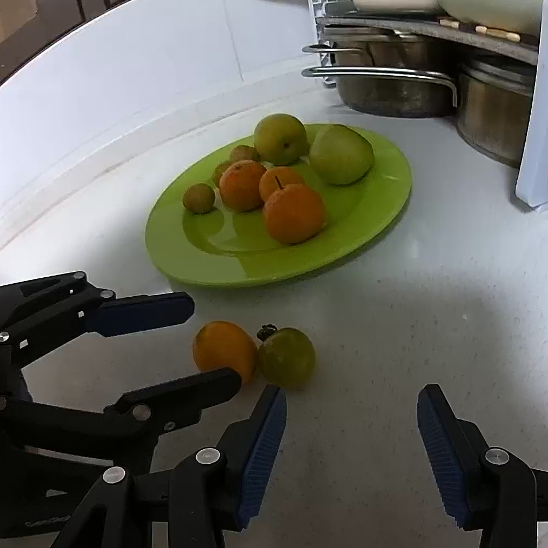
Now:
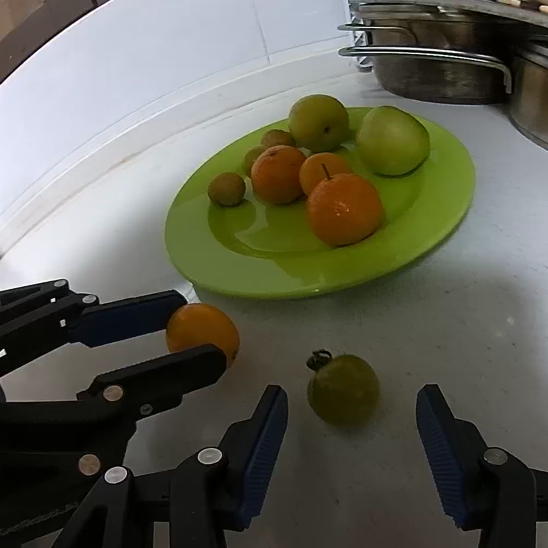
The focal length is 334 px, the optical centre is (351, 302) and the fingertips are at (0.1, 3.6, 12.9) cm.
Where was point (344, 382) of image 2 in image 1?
[286, 349]
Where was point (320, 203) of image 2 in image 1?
[272, 209]
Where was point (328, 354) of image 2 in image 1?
[274, 328]
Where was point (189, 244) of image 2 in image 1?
[167, 246]
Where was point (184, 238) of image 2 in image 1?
[162, 241]
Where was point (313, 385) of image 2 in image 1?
[261, 352]
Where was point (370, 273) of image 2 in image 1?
[312, 264]
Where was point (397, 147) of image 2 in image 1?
[343, 160]
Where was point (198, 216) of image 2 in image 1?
[174, 222]
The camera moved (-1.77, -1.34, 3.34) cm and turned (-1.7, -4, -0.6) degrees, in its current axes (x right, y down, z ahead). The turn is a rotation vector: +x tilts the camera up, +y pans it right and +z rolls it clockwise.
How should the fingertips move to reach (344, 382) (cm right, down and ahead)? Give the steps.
Same point in image 1: (286, 349)
Lens distortion: small
With the camera's turn undone = (286, 349) rotated by (1.7, 4, 0.6) degrees = (310, 338)
Disparity in y = 338 - 382 = -44 px
Pixels from centre = 338 - 302 = 36 px
Depth = (focal length * move down - pixels from centre * move ahead) / disparity = (334 * (-1.34) - 36 * 3.34) / (-44) = (-447.56 - 120.24) / (-44) = -567.8 / (-44) = 12.9 cm
Right of the camera = (x - centre x) * depth / focal length = (344 - 351) * 12.9 / 334 = -0.3 cm
Down from the camera = (y - centre y) * depth / focal length = (382 - 302) * 12.9 / 334 = 3.1 cm
Offset = (right, down, depth) - fingertips = (-0.3, 3.1, 12.9) - (0.1, 3.6, 12.9) = (-0.4, -0.5, 0.0) cm
Between the fingers? yes
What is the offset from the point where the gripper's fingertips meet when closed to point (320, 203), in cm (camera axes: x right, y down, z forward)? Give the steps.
Same point in image 1: (272, 209)
Lens distortion: too large to triangulate
Estimated depth: about 16.6 cm
Right of the camera: about -1.6 cm
Down from the camera: about -5.1 cm
Offset = (right, down, depth) - fingertips = (-1.6, -5.1, 16.6) - (0.1, 3.6, 12.9) = (-1.7, -8.7, 3.7) cm
Between the fingers? no
